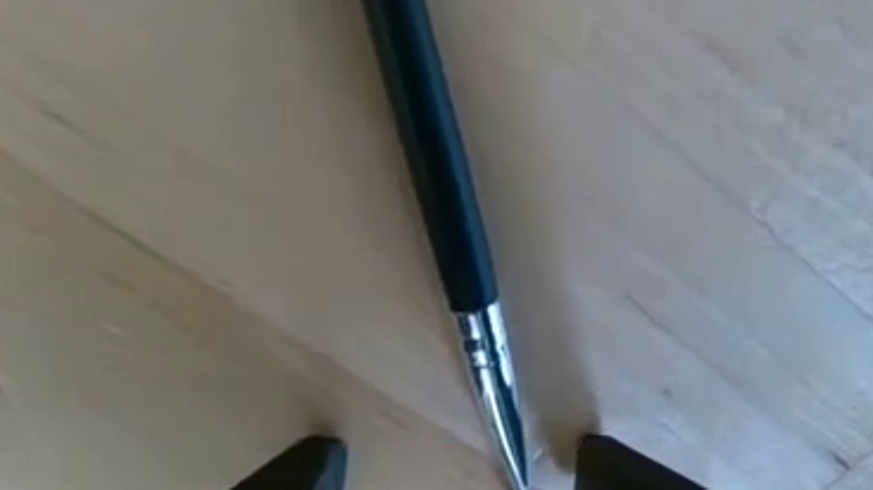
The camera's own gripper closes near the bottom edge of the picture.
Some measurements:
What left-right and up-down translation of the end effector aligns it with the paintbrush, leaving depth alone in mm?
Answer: The offset is 5mm to the left and 42mm up.
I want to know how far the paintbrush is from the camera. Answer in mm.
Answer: It's 86mm away.
